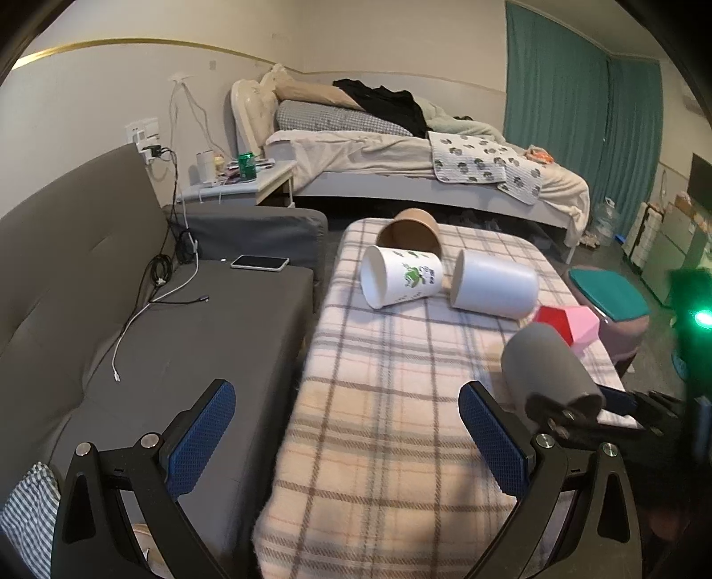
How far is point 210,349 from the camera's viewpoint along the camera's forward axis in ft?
1.716

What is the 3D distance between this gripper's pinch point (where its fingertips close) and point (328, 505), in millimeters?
111

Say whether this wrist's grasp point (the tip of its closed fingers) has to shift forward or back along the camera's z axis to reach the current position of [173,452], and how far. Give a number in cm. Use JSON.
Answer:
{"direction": "back", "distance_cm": 7.2}

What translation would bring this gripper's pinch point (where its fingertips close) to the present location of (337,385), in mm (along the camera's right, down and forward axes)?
(-7, 37, 108)

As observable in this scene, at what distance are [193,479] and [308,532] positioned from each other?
0.127 m

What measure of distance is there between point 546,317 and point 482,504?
0.201 metres

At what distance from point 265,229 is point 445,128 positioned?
1.442m

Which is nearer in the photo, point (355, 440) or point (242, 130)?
point (355, 440)

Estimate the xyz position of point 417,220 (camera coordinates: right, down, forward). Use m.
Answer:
(0.089, -0.105, 0.322)

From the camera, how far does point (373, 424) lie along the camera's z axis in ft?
0.687

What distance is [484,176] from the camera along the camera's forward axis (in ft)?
3.892

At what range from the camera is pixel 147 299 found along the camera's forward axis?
2.079 ft

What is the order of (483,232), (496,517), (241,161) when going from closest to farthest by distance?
(496,517) < (483,232) < (241,161)

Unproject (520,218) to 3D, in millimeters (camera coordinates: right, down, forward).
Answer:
(1321, -650, 1686)

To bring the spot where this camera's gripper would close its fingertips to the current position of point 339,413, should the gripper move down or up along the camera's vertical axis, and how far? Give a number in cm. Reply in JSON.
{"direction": "down", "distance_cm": 5.6}

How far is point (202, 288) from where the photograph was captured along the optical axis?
2.234ft

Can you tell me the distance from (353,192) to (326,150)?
0.269 meters

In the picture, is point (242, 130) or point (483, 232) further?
point (242, 130)

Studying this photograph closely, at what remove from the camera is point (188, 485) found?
6.1cm

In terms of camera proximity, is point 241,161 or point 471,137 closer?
point 241,161

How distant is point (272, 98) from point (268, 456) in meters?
1.813

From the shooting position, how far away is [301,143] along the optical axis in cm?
124.8

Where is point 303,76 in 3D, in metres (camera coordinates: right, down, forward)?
(-0.421, -2.301, 2.021)

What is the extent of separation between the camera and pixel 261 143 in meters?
1.292

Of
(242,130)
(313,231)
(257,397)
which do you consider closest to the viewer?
(257,397)

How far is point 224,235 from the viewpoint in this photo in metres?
0.760

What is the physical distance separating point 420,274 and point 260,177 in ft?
2.972
